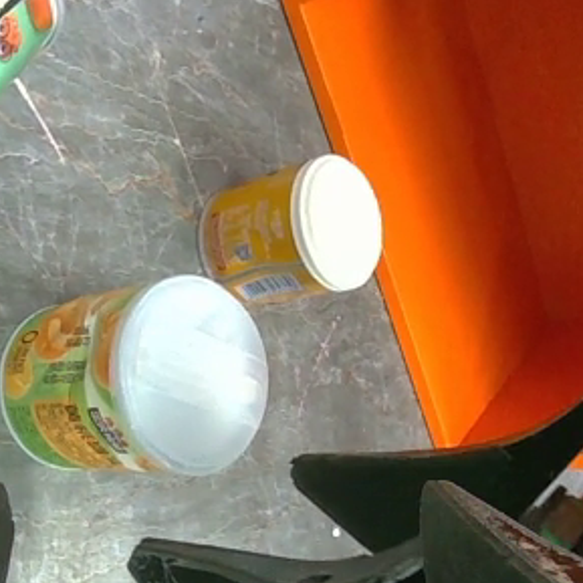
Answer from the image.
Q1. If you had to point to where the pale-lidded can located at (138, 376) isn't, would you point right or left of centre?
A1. right

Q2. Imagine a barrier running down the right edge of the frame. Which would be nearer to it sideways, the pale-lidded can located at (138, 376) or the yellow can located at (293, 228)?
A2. the yellow can

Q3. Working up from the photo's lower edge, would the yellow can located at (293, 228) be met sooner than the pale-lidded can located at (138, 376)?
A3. no

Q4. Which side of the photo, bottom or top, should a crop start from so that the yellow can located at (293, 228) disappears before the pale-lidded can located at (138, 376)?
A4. top

